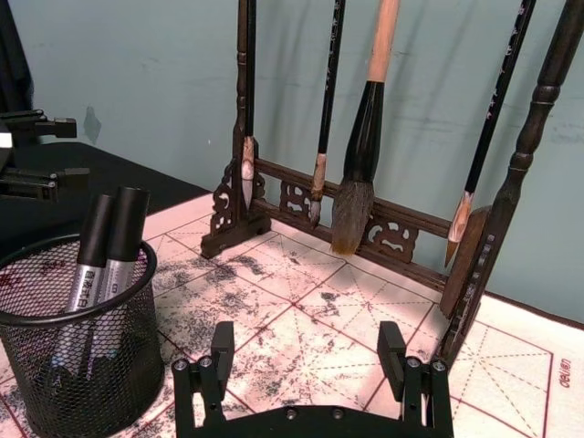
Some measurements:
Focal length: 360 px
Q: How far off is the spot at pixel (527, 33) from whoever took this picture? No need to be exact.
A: 30 centimeters
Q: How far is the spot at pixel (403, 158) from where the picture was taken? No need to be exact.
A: 39 centimeters
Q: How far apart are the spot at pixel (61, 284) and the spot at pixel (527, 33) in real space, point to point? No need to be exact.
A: 42 centimeters
